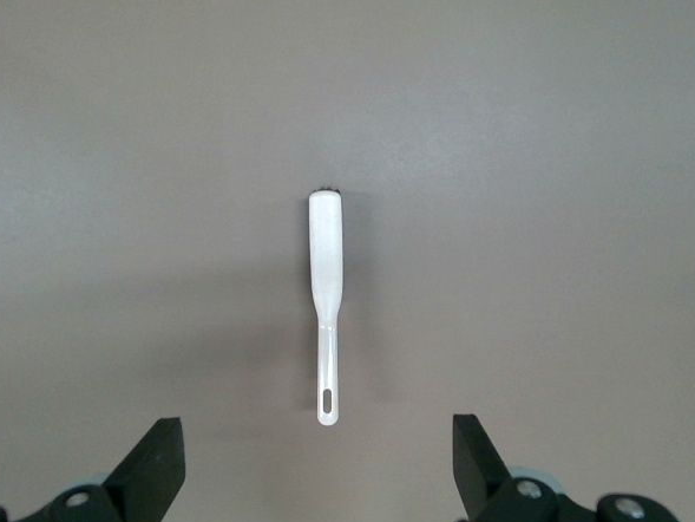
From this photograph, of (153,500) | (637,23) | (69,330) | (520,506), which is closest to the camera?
(520,506)

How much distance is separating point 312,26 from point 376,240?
0.28m

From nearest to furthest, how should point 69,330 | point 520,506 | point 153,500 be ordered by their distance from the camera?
point 520,506 < point 153,500 < point 69,330

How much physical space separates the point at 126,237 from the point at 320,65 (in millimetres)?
333

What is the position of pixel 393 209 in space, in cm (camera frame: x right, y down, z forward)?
(5.9, -6.6, 58.9)

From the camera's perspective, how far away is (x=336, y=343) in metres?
0.57

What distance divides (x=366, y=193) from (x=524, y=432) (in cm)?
39.4

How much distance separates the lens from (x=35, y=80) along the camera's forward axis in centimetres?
56.7

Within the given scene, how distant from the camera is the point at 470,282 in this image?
0.60 metres

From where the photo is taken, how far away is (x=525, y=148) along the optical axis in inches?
22.57

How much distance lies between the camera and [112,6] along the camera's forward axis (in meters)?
0.55

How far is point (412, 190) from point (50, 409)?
0.58 metres

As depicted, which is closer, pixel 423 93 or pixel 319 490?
pixel 423 93

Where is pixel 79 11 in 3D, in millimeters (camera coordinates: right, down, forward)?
(-330, -307, 554)

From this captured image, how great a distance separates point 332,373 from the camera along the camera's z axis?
548 millimetres

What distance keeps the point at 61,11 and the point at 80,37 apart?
3.6 centimetres

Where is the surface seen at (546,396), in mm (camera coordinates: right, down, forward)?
(272, 184, 620)

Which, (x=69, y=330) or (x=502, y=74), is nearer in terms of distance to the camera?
(x=502, y=74)

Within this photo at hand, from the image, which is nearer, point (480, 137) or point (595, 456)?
point (480, 137)

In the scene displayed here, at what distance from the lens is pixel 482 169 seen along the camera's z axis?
22.75 inches

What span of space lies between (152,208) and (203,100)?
0.15 metres

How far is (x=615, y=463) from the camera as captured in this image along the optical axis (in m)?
0.63

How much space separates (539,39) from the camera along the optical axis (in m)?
0.55
